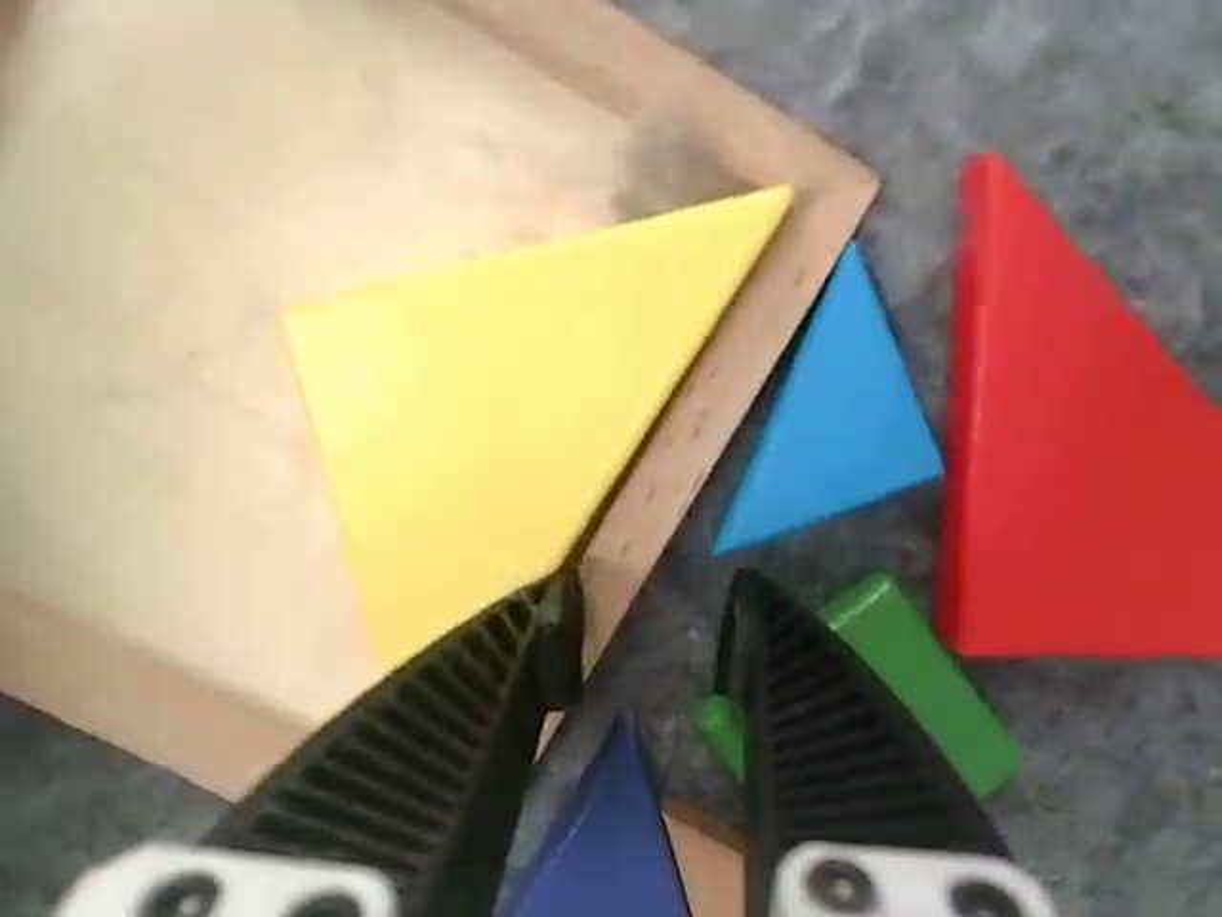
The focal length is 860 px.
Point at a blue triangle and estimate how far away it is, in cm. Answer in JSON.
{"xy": [846, 440], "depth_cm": 11.7}
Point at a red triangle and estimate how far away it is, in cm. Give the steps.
Pixel: (1083, 457)
Opposite edges: (1079, 655), (1084, 256)
Size in the image = √((1084 − 1079)² + (655 − 256)²) = 399 px
True size ≈ 5.3 cm
Distance from the camera = focal length × true size / size in the image = 860 × 5.3 / 399 = 11.4 cm
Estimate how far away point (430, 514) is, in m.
0.120
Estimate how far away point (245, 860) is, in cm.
7.3
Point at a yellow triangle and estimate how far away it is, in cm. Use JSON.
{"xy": [485, 396], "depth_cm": 11.7}
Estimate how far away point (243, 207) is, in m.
0.117
